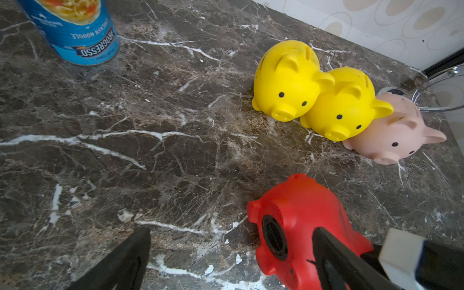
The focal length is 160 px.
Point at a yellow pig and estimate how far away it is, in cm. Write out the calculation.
Location: (290, 81)
Endpoints: (262, 58), (311, 106)
Apparent size = √((311 − 262)² + (106 − 58)²) = 69 px
Actual size ≈ 10.1 cm
Distance = focal length × actual size / apparent size = 160 × 10.1 / 69 = 23.4 cm
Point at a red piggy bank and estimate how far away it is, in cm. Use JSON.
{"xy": [298, 206], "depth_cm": 16.0}
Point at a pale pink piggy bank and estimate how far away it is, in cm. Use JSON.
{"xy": [395, 135], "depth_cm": 25.5}
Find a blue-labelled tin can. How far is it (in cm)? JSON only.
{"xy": [75, 23], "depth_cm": 18.8}
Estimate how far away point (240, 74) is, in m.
0.32
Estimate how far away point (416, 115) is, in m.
0.25
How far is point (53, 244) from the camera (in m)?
0.17
